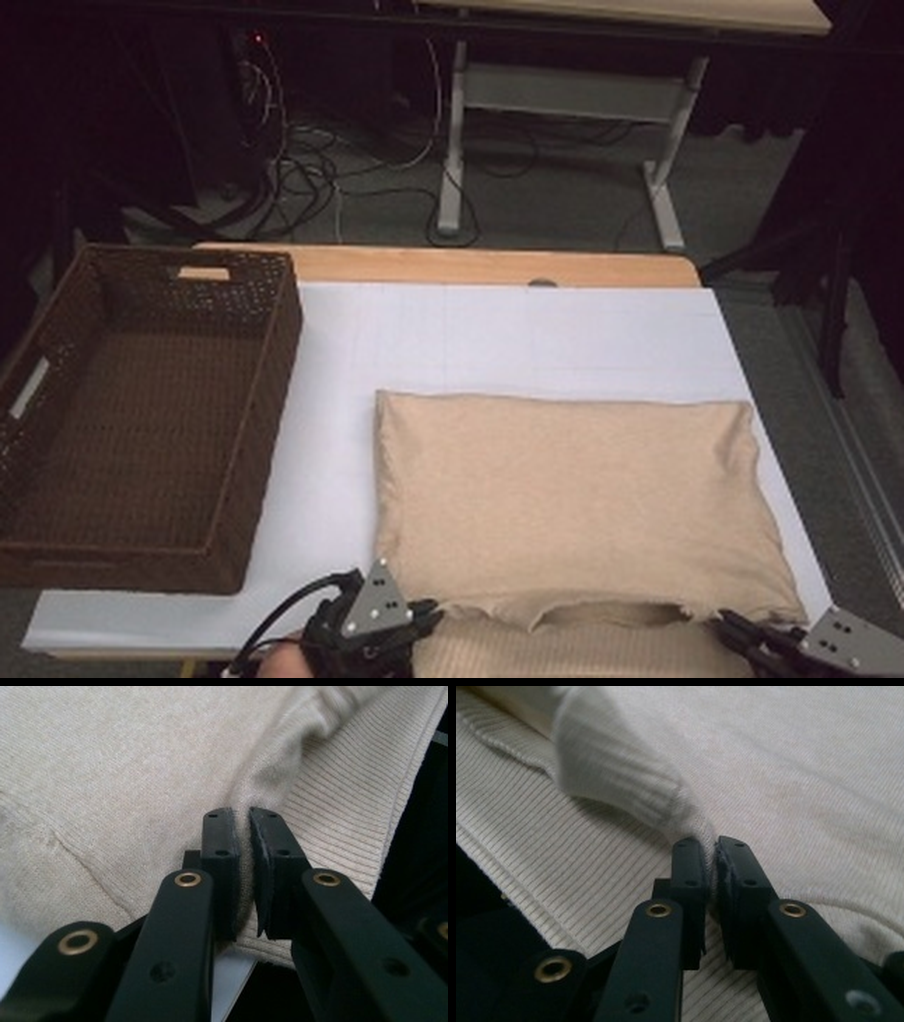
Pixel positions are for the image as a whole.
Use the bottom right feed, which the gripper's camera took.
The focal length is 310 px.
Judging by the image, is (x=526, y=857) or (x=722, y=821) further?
(x=722, y=821)

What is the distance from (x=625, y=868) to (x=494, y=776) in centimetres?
11.4

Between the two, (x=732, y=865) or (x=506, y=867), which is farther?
(x=506, y=867)

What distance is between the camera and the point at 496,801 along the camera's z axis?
0.170 metres

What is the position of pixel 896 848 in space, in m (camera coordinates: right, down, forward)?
(0.118, -0.003, 0.163)

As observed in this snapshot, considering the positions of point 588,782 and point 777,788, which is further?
point 777,788

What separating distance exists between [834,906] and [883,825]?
0.241ft

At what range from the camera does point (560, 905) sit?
11.6cm

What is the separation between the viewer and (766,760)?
0.202 m

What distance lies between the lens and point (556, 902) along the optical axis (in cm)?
11.8

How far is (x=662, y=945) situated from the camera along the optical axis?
0.204 feet

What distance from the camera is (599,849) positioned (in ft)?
0.448

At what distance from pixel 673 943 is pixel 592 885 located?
0.226ft

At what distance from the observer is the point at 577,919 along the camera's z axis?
4.37 inches

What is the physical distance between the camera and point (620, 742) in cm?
12.7

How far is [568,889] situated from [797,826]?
4.93 inches

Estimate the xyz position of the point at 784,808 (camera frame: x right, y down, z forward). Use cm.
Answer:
(6.1, -2.7, 17.8)
